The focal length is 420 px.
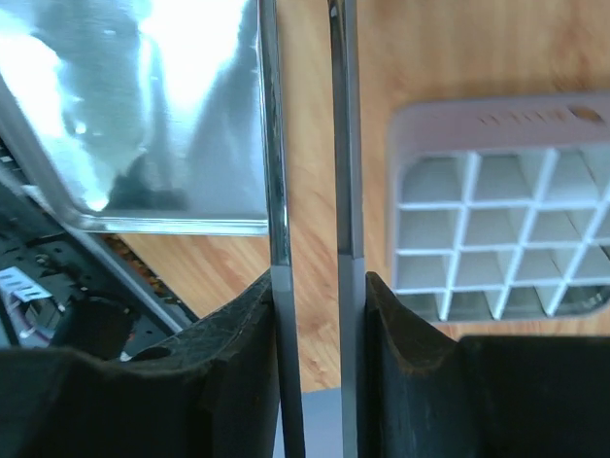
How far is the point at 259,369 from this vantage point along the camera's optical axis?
0.326ft

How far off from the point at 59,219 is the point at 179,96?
0.515ft

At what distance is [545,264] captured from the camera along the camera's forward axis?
312mm

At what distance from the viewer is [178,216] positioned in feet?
1.166

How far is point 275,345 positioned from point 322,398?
0.540 metres

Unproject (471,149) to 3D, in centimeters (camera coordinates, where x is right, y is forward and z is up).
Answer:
(9.3, 22.5, 4.5)

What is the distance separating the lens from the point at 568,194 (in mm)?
255

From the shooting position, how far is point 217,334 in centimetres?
8.8

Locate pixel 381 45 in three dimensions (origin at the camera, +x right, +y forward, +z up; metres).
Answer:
(0.046, 0.244, 0.110)

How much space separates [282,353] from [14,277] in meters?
0.410

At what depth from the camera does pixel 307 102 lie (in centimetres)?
27.5

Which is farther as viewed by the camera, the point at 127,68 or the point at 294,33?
the point at 127,68

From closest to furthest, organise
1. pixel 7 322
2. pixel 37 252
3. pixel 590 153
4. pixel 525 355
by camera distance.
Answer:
1. pixel 525 355
2. pixel 590 153
3. pixel 37 252
4. pixel 7 322

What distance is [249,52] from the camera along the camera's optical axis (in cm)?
25.1

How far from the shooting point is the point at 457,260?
29.6 centimetres

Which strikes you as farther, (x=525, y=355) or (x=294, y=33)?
(x=294, y=33)

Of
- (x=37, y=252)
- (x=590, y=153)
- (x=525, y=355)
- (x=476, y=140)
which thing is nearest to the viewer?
(x=525, y=355)

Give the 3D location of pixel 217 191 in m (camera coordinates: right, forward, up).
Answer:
(-0.068, 0.333, 0.030)

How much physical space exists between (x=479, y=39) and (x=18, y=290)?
1.546ft

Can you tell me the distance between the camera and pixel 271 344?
4.46 inches

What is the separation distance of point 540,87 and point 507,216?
88 mm

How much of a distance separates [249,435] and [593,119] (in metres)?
0.258

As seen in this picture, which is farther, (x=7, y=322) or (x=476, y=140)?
(x=7, y=322)
